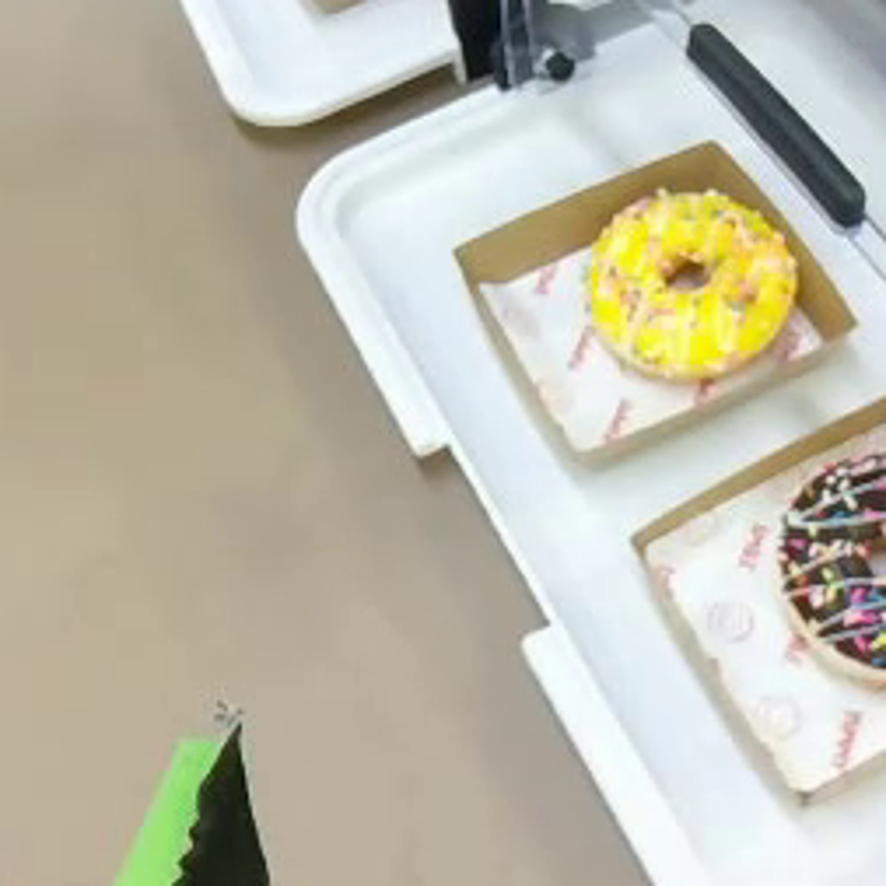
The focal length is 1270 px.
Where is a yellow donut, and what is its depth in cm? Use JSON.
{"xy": [695, 274], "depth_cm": 56.8}
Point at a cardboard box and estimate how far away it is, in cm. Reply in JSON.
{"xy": [523, 271], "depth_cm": 60.4}
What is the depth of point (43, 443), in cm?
59.8
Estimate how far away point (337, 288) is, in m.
0.59
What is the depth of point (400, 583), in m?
0.54
